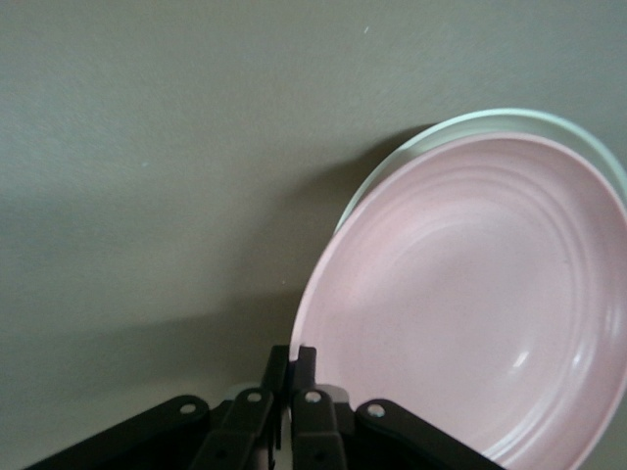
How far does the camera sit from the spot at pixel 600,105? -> 23.0 centimetres, roughly.
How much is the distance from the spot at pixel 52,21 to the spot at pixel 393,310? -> Approximately 21.4 centimetres.
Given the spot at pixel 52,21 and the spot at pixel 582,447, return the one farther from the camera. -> The spot at pixel 582,447, I'd say.
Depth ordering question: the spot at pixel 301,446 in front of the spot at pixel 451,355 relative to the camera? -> Yes.
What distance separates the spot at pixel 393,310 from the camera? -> Depth: 19.7 centimetres.
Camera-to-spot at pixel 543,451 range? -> Maybe 20.8 centimetres.
